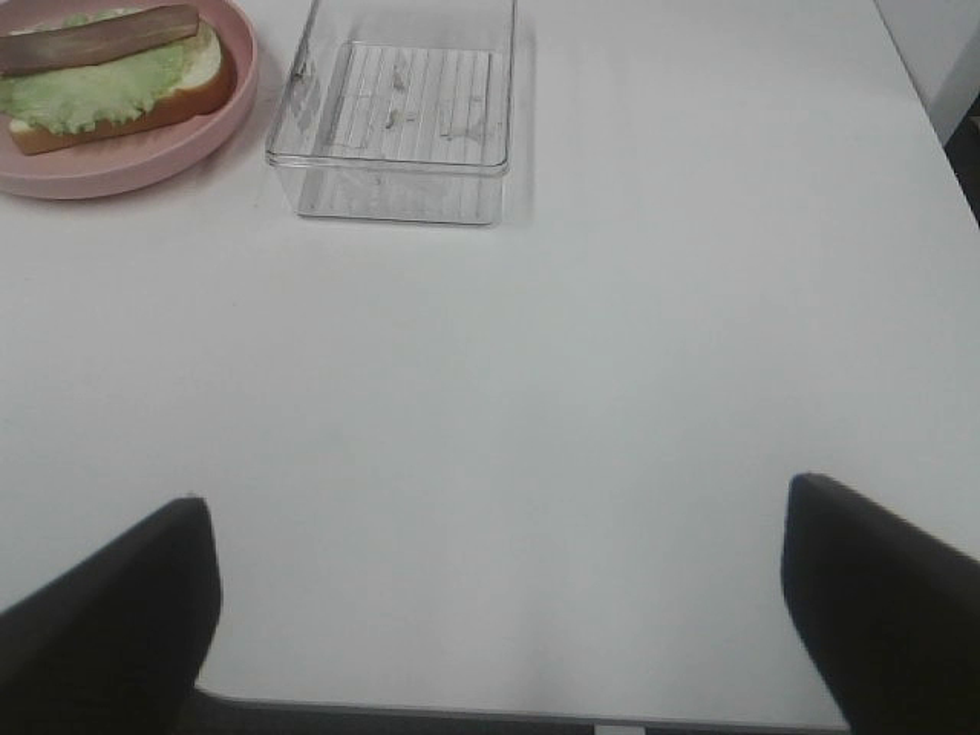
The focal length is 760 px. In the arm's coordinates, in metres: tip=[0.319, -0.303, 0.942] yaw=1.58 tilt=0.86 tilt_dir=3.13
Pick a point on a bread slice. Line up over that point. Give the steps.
Bread slice: pixel (205, 84)
Going straight down, the gripper lands at: (466, 674)
Error right in the image ~ -0.165 m
Error up in the image ~ 0.345 m
Image right, in the arm's axes = (cos(yaw), sin(yaw)) = (cos(1.58), sin(1.58)) = (-0.009, 1.000)
Image up, in the arm's axes = (-sin(yaw), cos(yaw)) = (-1.000, -0.009)
Move = error right * image right + error up * image up = -0.165 * (-0.009, 1.000) + 0.345 * (-1.000, -0.009) = (-0.344, -0.168) m
New position = tip + move = (0.319, -0.303) + (-0.344, -0.168) = (-0.025, -0.471) m
Distance to move = sqrt((-0.344)**2 + (-0.168)**2) = 0.383 m
Already lined up (within 0.02 m)? 0.383 >= 0.02, so no
